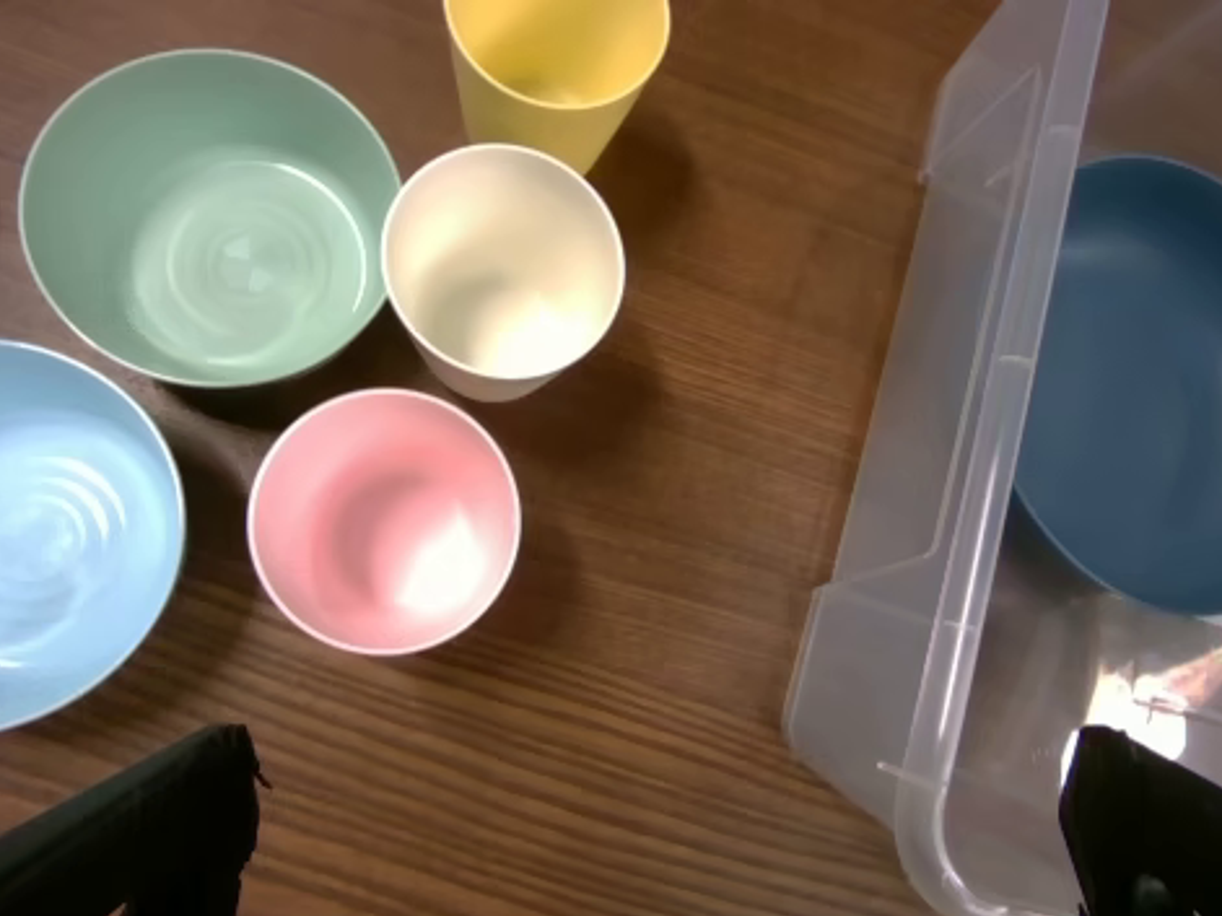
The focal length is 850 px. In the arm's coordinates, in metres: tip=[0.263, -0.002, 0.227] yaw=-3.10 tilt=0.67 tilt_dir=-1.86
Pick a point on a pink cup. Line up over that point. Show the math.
Pink cup: at (385, 502)
Spot straight below the gripper: (510, 656)
Offset right in the picture ≈ -0.050 m
Offset up in the picture ≈ 0.057 m
Picture right, in the arm's axes = (cos(yaw), sin(yaw)) = (cos(-3.10), sin(-3.10)) = (-0.999, -0.042)
Picture up, in the arm's axes = (-sin(yaw), cos(yaw)) = (0.042, -0.999)
Move = offset right · picture right + offset up · picture up = -0.050 · (-0.999, -0.042) + 0.057 · (0.042, -0.999) = (0.052, -0.055) m
Target = tip + move = (0.263, -0.002) + (0.052, -0.055) = (0.315, -0.057) m
Distance to move = √(0.052² + (-0.055)²) = 0.076 m
Lined up to begin with (within 0.02 m)? 0.076 ≥ 0.02, so no
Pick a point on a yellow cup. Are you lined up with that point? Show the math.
Yellow cup: at (556, 55)
Spot straight below the gripper: (510, 656)
Offset right in the picture ≈ 0.007 m
Offset up in the picture ≈ 0.246 m
Picture right, in the arm's axes = (cos(yaw), sin(yaw)) = (cos(-3.10), sin(-3.10)) = (-0.999, -0.042)
Picture up, in the arm's axes = (-sin(yaw), cos(yaw)) = (0.042, -0.999)
Move = offset right · picture right + offset up · picture up = 0.007 · (-0.999, -0.042) + 0.246 · (0.042, -0.999) = (0.003, -0.246) m
Target = tip + move = (0.263, -0.002) + (0.003, -0.246) = (0.266, -0.248) m
Distance to move = √(0.003² + (-0.246)²) = 0.246 m
Lined up (within 0.02 m)? 0.246 ≥ 0.02, so no
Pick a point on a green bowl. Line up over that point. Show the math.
Green bowl: at (211, 177)
Spot straight below the gripper: (510, 656)
Offset right in the picture ≈ -0.123 m
Offset up in the picture ≈ 0.181 m
Picture right, in the arm's axes = (cos(yaw), sin(yaw)) = (cos(-3.10), sin(-3.10)) = (-0.999, -0.042)
Picture up, in the arm's axes = (-sin(yaw), cos(yaw)) = (0.042, -0.999)
Move = offset right · picture right + offset up · picture up = -0.123 · (-0.999, -0.042) + 0.181 · (0.042, -0.999) = (0.130, -0.176) m
Target = tip + move = (0.263, -0.002) + (0.130, -0.176) = (0.393, -0.178) m
Distance to move = √(0.130² + (-0.176)²) = 0.219 m
Lined up to begin with (within 0.02 m)? 0.219 ≥ 0.02, so no
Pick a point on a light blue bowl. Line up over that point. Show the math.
Light blue bowl: at (9, 509)
Spot straight below the gripper: (510, 656)
Offset right in the picture ≈ -0.176 m
Offset up in the picture ≈ 0.050 m
Picture right, in the arm's axes = (cos(yaw), sin(yaw)) = (cos(-3.10), sin(-3.10)) = (-0.999, -0.042)
Picture up, in the arm's axes = (-sin(yaw), cos(yaw)) = (0.042, -0.999)
Move = offset right · picture right + offset up · picture up = -0.176 · (-0.999, -0.042) + 0.050 · (0.042, -0.999) = (0.178, -0.043) m
Target = tip + move = (0.263, -0.002) + (0.178, -0.043) = (0.441, -0.045) m
Distance to move = √(0.178² + (-0.043)²) = 0.183 m
Lined up to begin with (within 0.02 m)? 0.183 ≥ 0.02, so no
